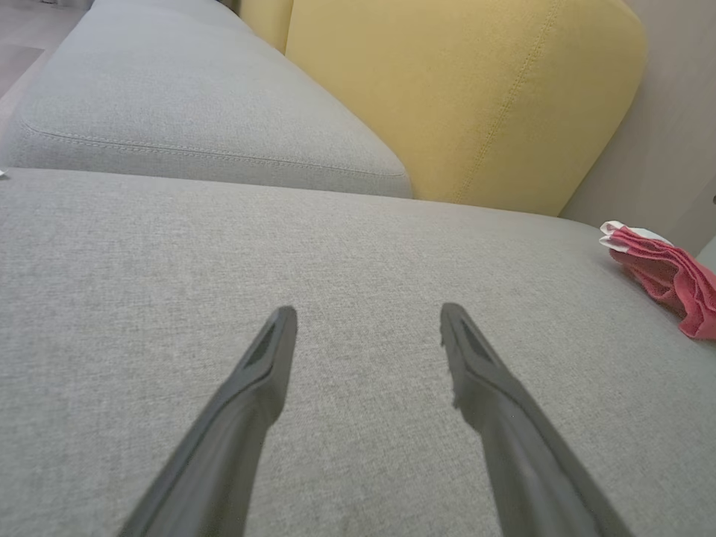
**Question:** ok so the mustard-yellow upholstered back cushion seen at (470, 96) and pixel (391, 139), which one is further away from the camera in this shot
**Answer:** pixel (391, 139)

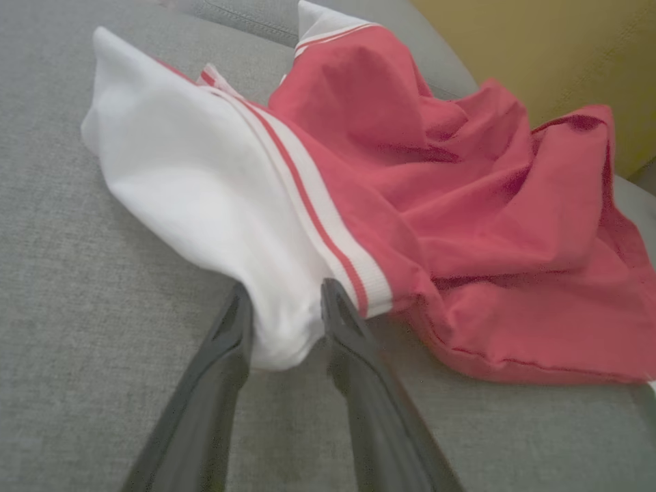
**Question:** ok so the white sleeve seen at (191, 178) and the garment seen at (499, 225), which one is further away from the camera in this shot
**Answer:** garment

